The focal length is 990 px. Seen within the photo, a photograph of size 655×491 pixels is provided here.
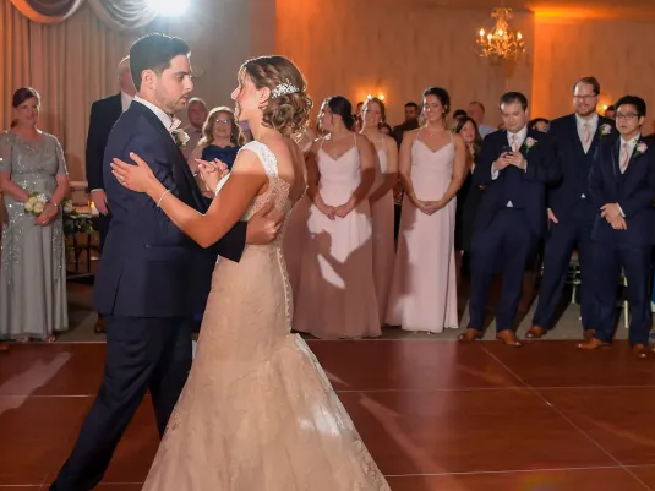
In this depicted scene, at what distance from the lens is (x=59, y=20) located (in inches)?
444

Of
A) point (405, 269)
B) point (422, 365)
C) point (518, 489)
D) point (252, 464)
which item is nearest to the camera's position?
point (252, 464)

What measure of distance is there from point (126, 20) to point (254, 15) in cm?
167

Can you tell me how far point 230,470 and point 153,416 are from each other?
6.22 feet

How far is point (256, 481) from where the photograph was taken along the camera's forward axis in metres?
3.07

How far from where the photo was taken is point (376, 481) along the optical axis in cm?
330

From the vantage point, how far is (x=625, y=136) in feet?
21.1

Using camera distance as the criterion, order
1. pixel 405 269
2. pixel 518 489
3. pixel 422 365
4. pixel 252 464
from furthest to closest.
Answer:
pixel 405 269 → pixel 422 365 → pixel 518 489 → pixel 252 464

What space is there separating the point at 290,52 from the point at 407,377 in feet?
32.9

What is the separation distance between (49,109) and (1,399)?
7028mm

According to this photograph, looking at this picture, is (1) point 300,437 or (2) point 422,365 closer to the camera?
(1) point 300,437

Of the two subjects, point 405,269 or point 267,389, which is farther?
point 405,269

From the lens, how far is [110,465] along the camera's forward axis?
4157 millimetres

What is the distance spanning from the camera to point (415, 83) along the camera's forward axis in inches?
666

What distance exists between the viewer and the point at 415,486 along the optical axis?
13.1ft

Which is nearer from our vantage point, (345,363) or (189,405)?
(189,405)

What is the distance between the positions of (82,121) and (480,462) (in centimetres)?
874

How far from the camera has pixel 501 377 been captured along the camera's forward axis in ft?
19.1

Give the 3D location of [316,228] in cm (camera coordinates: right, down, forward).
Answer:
(-8, -12, 711)

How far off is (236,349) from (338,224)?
12.7ft

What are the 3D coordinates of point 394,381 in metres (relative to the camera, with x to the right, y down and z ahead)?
(0.39, 0.79, 5.70)

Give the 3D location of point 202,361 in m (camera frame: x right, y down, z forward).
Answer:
(-0.41, 0.38, 3.24)

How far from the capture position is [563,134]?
6.80 m
